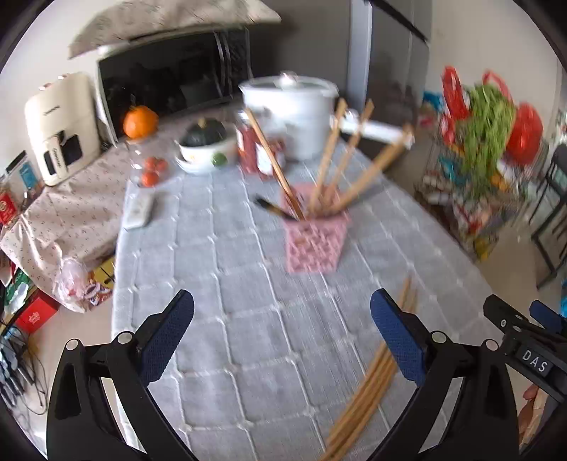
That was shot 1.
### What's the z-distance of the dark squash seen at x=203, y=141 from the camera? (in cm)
44 centimeters.

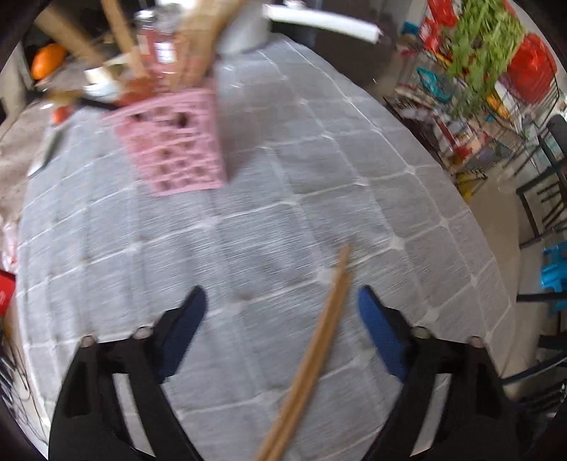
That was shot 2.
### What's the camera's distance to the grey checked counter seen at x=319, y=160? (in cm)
21 centimeters.

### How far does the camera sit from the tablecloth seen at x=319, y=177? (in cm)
20 centimeters.

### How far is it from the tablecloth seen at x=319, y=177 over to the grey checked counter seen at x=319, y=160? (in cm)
2 centimeters.

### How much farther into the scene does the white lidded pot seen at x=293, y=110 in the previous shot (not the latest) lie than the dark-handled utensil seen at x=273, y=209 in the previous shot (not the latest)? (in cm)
20 centimeters.

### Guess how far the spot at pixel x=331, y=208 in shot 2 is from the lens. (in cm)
19 centimeters.

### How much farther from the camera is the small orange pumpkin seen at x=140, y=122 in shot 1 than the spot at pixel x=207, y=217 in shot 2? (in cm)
18 centimeters.

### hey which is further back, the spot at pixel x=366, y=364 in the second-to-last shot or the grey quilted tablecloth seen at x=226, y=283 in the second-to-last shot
The grey quilted tablecloth seen at x=226, y=283 in the second-to-last shot.

